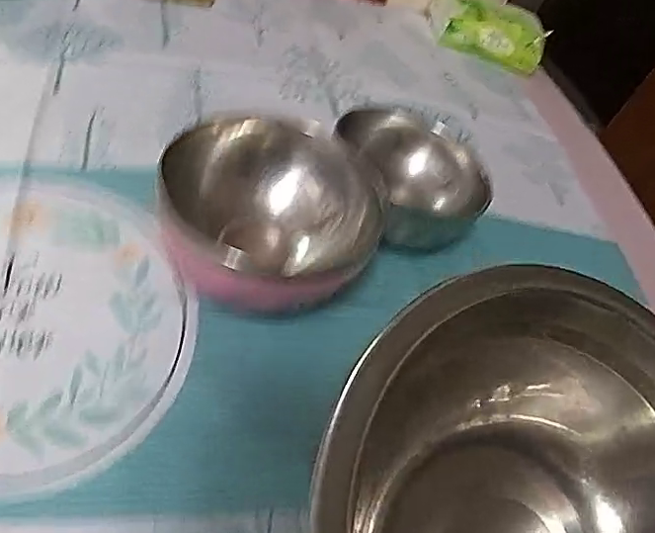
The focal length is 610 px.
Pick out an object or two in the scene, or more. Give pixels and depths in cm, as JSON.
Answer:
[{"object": "wide steel plate", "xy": [537, 504], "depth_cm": 16.3}, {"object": "smaller steel bowl", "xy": [424, 173], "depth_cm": 41.9}, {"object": "green tissue pack", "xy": [488, 25], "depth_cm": 69.7}, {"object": "round printed mat", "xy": [14, 341], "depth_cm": 27.7}]

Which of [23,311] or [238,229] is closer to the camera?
[23,311]

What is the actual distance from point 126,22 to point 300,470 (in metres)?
0.440

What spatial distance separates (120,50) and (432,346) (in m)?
0.442

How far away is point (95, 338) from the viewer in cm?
29.3

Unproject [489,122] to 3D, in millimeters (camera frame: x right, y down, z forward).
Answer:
(162, -153, 600)

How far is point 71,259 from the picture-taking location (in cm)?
32.1

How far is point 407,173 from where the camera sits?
418mm

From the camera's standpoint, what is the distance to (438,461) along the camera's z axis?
0.154 meters

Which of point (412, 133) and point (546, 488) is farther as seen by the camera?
point (412, 133)

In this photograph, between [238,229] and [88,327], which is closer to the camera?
[88,327]

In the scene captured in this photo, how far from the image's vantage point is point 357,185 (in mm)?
339

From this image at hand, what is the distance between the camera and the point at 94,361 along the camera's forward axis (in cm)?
28.5

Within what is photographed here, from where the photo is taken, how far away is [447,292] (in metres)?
0.138

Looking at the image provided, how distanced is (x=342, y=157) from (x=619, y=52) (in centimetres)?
278.8

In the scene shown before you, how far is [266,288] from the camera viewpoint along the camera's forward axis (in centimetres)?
28.2

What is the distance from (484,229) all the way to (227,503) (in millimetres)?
300

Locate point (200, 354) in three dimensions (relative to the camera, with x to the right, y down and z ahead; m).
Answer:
(-0.066, 0.044, 0.307)
